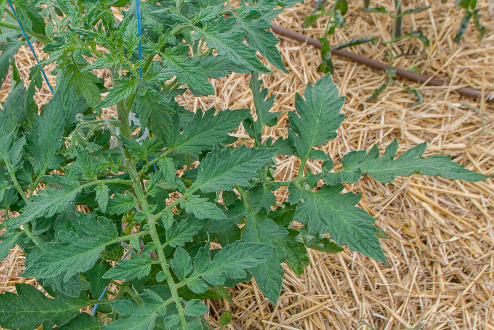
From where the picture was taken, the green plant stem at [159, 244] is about 83.1 centimetres away.
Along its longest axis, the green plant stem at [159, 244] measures 18.6 centimetres.
